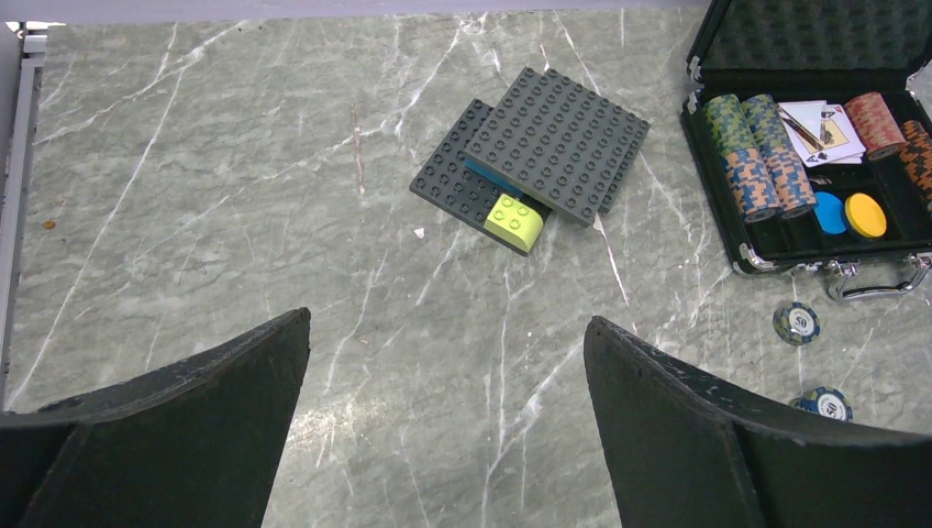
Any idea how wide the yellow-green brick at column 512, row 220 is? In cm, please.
4.7

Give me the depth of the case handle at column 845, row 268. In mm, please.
465

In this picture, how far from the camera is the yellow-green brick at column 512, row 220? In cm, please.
42.5

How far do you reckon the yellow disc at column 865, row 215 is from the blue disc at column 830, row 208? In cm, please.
3.5

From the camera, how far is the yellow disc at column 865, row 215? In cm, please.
49.9

